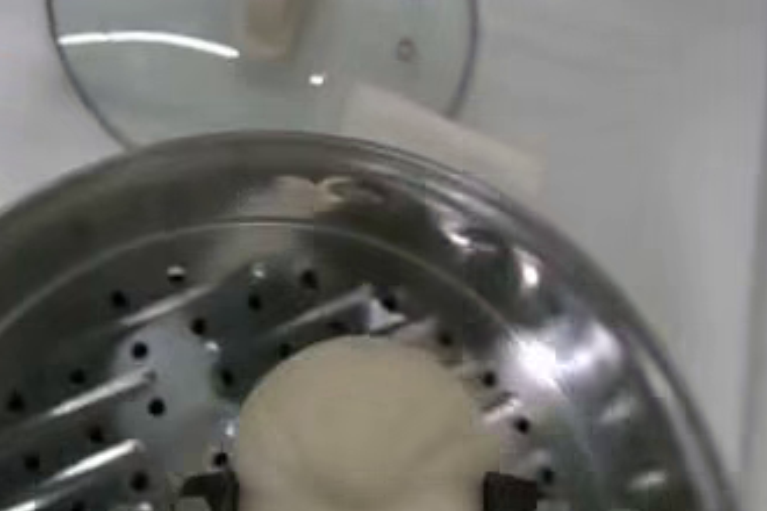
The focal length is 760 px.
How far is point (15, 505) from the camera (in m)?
0.280
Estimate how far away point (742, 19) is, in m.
0.547
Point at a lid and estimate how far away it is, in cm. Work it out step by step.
Position in the image: (198, 54)
Edges: (49, 10), (475, 10)
Apparent size = 475 - 49 = 426 px
Physical size: about 27.3 cm
Distance = focal length * physical size / apparent size = 760 * 27.3 / 426 = 48.7 cm
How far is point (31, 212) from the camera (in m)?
0.259
